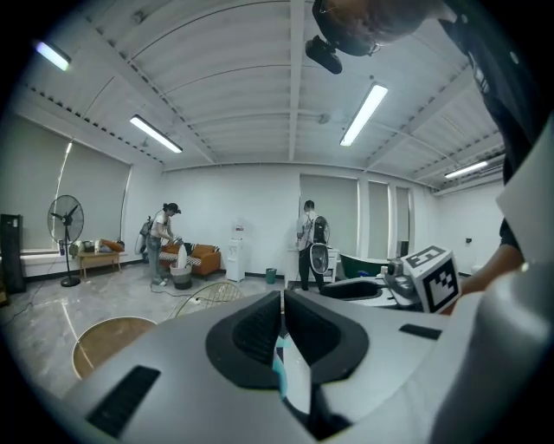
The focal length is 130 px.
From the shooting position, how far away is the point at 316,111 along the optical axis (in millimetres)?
1432

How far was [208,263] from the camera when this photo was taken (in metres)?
2.435

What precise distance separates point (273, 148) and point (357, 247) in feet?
9.914

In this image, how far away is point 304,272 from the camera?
227.1 cm

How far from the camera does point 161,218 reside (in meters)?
1.738

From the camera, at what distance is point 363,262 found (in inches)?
84.93

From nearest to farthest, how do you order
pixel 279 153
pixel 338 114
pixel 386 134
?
1. pixel 338 114
2. pixel 386 134
3. pixel 279 153

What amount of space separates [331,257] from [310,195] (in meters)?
1.475

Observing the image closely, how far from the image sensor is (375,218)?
2.878 m

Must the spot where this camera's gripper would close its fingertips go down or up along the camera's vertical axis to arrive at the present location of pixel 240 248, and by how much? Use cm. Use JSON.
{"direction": "down", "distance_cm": 46.3}

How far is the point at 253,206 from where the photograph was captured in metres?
2.938

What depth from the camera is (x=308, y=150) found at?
2.582 m

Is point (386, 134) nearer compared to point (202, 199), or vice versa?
point (386, 134)

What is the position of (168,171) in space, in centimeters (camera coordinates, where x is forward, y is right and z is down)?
(306.2, -327.3, -154.4)

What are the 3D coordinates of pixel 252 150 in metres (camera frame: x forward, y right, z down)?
(2.705, -0.586, -1.645)

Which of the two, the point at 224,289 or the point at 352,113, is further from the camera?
the point at 224,289

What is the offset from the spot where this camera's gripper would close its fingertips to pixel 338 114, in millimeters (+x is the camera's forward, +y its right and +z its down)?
(1180, 767, -1446)

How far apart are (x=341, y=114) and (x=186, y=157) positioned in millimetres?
3619

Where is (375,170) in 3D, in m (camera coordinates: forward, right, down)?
(2.633, 2.370, -1.287)

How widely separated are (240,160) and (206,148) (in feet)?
2.647

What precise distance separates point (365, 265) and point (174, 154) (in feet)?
16.696

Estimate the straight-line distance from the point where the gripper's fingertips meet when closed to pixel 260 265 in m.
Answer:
2.921

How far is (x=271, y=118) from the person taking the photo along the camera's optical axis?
175.3 cm

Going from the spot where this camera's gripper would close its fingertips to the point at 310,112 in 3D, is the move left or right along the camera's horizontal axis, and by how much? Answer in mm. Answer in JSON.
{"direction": "right", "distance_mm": 431}

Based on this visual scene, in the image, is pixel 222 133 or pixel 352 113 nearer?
pixel 352 113

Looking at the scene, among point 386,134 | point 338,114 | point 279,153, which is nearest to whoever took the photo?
point 338,114

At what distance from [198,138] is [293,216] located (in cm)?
259.8
